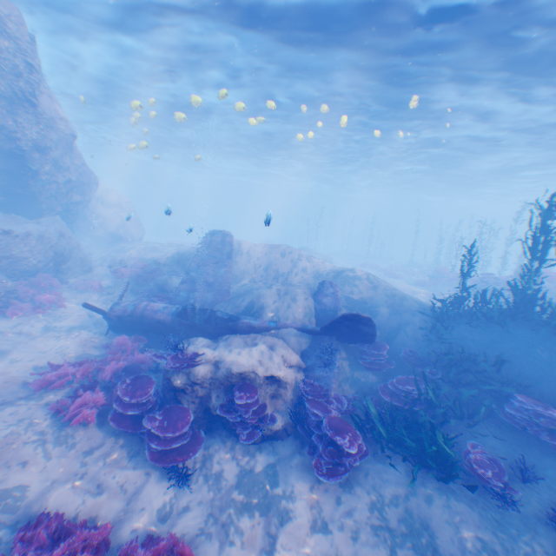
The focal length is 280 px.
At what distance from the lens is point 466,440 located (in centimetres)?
761

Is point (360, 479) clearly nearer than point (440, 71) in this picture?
Yes

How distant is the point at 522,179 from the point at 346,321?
39.0 m

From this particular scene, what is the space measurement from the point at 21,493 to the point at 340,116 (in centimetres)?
2408

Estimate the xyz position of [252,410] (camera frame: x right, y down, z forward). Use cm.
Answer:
(-70, 364, 764)

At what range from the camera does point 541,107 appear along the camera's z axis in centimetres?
1608

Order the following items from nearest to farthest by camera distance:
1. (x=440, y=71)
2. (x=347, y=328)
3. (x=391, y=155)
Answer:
1. (x=347, y=328)
2. (x=440, y=71)
3. (x=391, y=155)

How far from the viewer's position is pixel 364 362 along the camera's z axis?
9922 mm

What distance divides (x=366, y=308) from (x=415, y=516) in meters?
7.40

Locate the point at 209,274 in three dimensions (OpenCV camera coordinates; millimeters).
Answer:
(-3455, -198, 14086)

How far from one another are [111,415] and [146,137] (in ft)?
111

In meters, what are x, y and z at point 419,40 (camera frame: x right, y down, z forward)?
(5.90, -9.93, 11.62)

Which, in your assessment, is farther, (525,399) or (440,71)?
(440,71)

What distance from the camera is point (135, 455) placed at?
707 cm

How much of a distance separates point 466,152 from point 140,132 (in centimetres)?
3309

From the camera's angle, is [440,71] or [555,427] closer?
[555,427]

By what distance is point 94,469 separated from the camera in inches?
257

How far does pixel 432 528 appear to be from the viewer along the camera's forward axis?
19.3 ft

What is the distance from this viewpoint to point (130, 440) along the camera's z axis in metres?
7.36

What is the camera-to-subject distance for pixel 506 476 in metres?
6.66

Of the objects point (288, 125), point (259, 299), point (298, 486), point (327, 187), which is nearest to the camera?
point (298, 486)

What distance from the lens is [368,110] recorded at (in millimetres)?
18938

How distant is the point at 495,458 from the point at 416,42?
15.3 m
